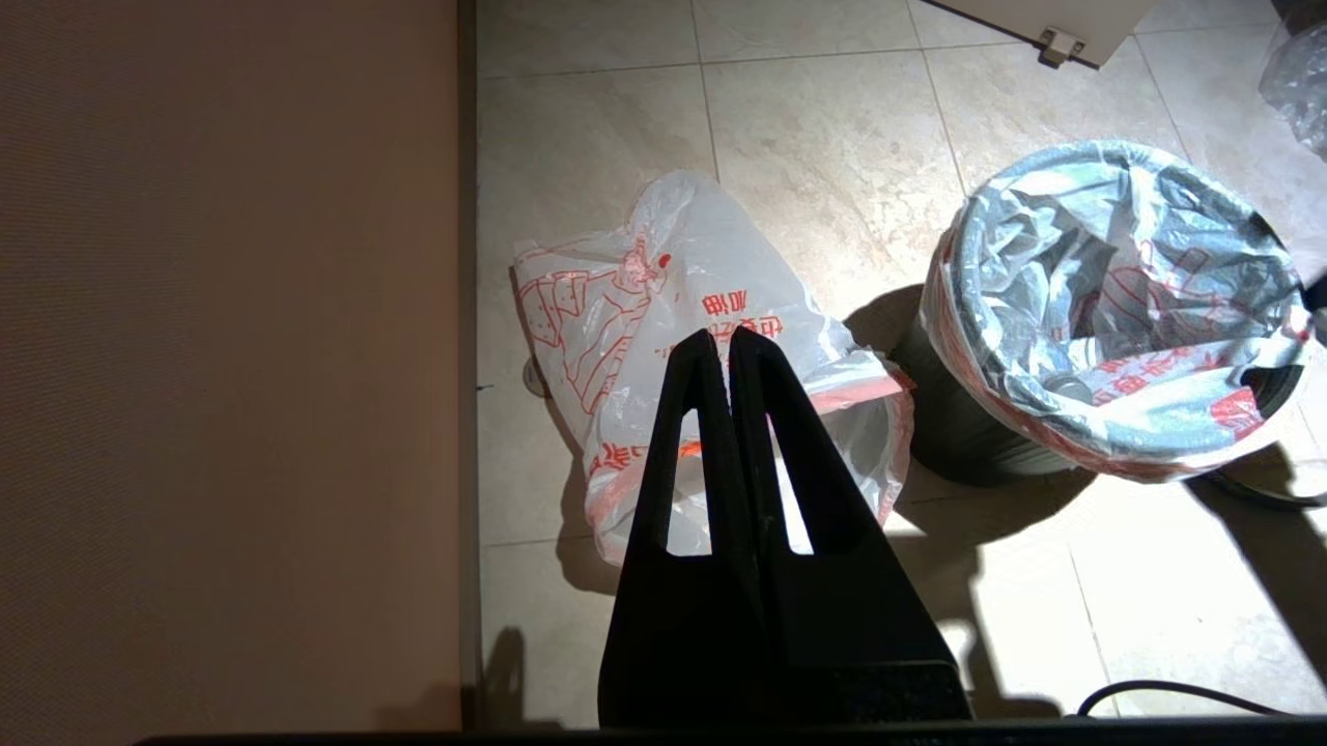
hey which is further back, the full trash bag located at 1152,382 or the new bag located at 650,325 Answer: The new bag
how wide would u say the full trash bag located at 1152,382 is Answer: 242mm
